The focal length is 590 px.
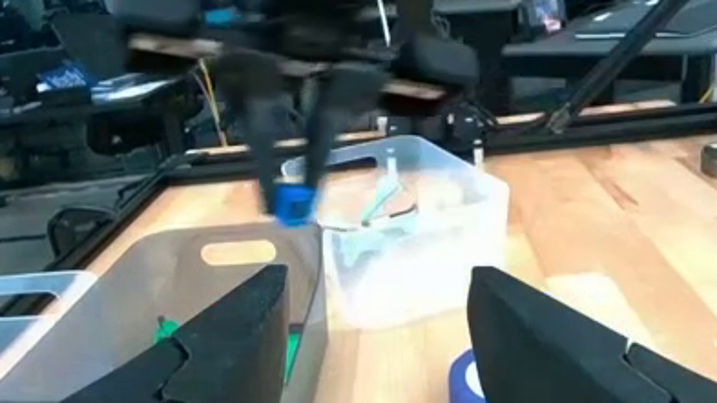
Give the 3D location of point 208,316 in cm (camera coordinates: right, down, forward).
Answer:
(-2.1, 1.6, 8.2)

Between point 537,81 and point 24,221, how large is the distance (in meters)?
3.117

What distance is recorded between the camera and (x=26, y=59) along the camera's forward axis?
83.62 inches

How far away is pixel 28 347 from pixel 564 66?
972 millimetres

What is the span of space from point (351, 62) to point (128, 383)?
26.5 cm

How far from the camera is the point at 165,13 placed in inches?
10.78

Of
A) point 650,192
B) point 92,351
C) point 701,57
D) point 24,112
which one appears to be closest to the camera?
point 92,351

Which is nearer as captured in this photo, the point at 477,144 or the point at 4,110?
the point at 477,144

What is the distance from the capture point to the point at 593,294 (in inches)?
17.57

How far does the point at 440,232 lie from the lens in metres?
0.428

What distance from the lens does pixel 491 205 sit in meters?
0.435

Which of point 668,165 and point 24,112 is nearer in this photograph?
point 668,165

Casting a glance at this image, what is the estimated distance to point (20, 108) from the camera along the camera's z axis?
201.2 centimetres

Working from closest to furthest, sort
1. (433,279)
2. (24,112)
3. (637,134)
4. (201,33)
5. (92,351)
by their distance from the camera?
1. (201,33)
2. (92,351)
3. (433,279)
4. (637,134)
5. (24,112)

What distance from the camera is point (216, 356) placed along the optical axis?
7.1 cm

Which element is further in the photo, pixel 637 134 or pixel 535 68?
pixel 535 68

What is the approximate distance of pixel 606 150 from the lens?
72.7 cm

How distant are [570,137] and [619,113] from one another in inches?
3.99

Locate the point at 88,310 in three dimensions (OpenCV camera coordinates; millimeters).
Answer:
(-168, 68, 358)

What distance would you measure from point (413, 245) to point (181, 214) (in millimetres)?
373

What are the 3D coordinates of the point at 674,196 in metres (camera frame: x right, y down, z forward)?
(0.305, -0.006, 0.588)

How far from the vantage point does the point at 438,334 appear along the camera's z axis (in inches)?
16.61
